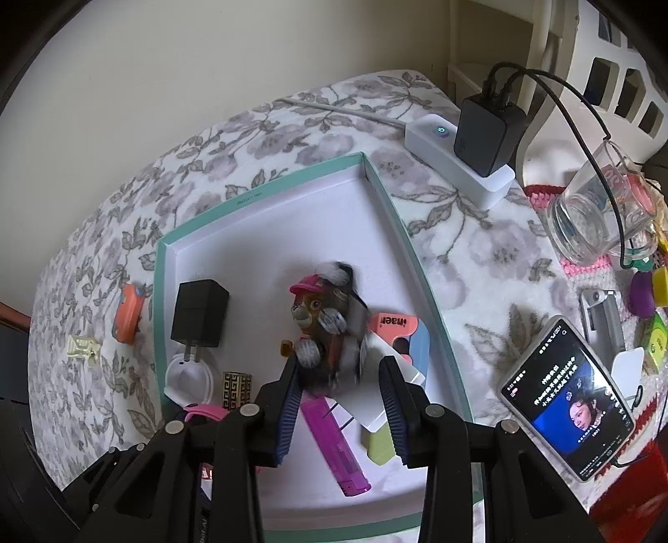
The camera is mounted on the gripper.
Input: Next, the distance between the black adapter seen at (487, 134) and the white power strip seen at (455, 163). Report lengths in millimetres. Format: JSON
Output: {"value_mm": 51}
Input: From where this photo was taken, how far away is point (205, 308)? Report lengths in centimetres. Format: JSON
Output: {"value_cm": 18.3}
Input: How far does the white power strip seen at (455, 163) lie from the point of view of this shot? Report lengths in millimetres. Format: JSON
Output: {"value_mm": 193}
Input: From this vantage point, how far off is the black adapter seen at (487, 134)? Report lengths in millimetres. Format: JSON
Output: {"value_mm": 142}
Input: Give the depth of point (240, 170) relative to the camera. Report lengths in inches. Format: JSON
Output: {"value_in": 10.8}
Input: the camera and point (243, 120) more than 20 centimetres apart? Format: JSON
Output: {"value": true}
